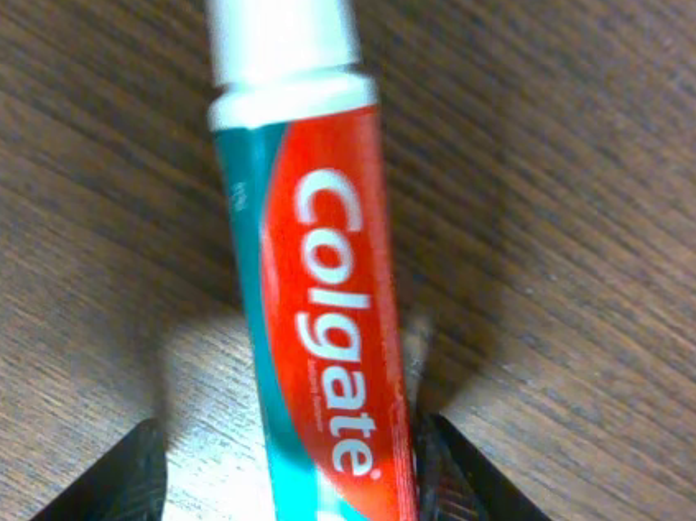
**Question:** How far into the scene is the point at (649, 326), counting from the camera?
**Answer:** 10 centimetres

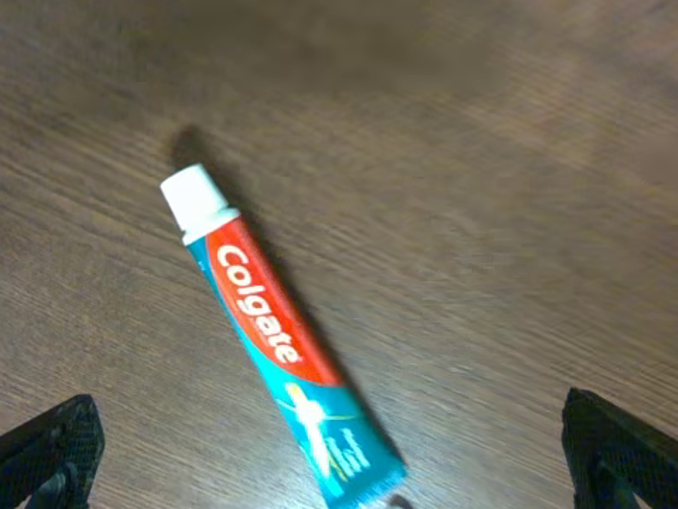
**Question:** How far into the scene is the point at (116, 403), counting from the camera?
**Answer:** 18 centimetres

